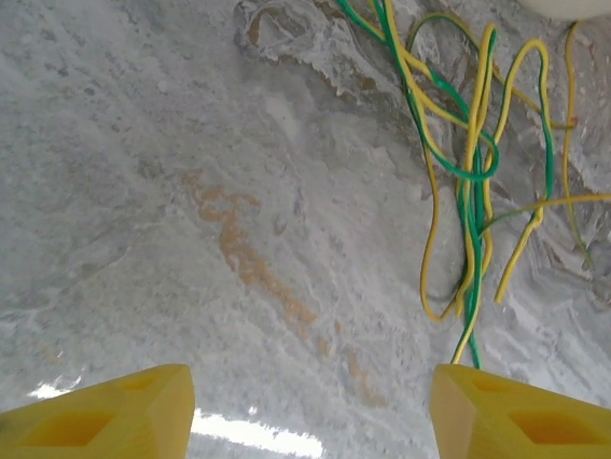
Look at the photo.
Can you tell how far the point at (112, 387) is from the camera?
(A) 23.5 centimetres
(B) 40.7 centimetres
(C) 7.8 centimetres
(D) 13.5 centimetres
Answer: (C) 7.8 centimetres
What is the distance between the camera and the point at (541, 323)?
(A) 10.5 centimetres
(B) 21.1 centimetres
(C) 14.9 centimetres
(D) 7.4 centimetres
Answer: (B) 21.1 centimetres
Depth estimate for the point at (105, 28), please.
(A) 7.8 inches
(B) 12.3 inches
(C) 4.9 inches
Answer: (C) 4.9 inches
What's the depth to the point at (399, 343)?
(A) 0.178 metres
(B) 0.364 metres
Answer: (A) 0.178 metres
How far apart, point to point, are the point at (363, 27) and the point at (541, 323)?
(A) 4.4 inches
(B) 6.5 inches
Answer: (B) 6.5 inches
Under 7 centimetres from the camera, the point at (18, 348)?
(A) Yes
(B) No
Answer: (B) No
